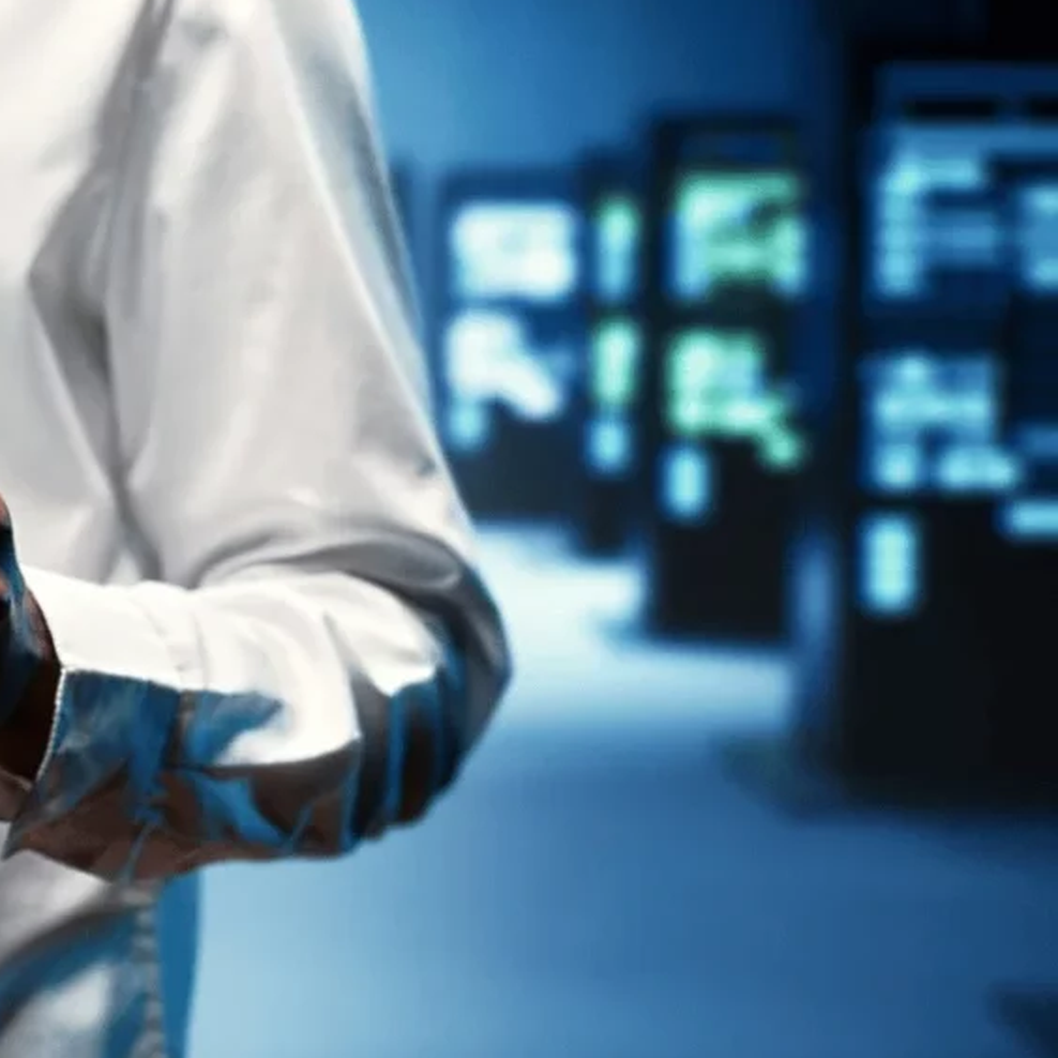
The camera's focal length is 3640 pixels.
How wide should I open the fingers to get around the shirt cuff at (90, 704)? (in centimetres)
Probably around 9.5 cm.

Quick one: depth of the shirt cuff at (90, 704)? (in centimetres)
It's about 154.4 cm away.

